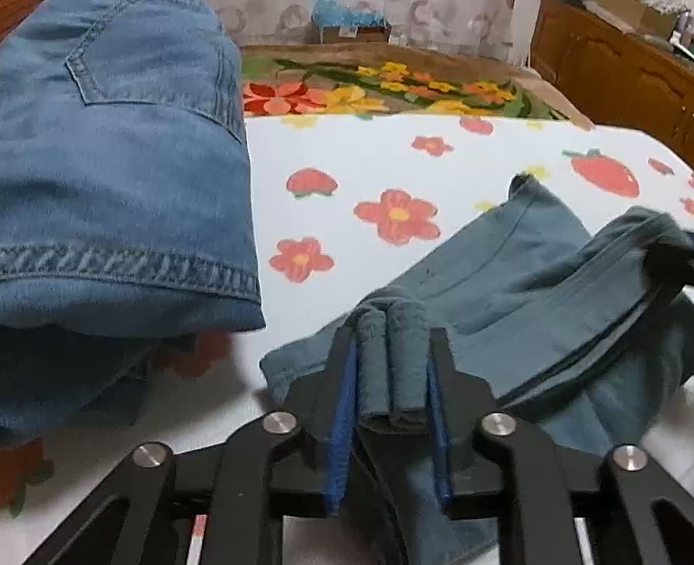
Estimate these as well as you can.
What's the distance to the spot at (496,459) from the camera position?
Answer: 72 mm.
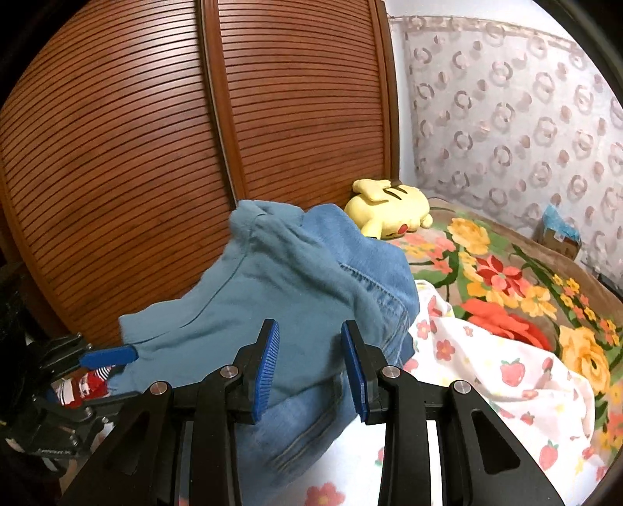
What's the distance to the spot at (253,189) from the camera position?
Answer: 666 mm.
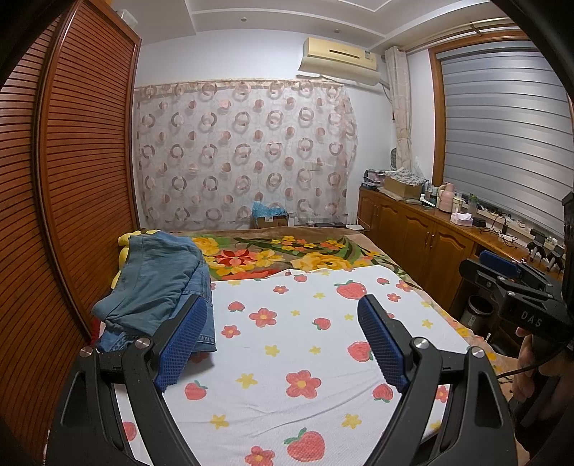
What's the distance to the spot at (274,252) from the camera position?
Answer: 1263 mm.
